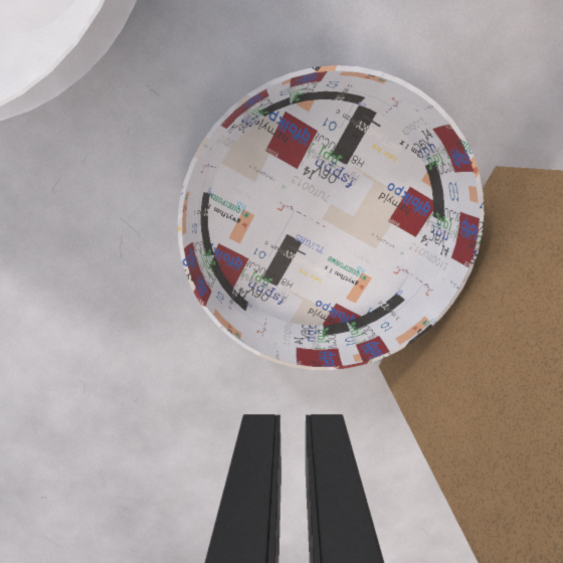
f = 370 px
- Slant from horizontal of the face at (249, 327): 81°
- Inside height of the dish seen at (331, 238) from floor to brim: 4 centimeters
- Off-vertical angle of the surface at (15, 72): 46°
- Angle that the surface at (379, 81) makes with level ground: 86°
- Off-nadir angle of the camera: 19°
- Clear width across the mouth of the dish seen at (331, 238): 13 centimeters
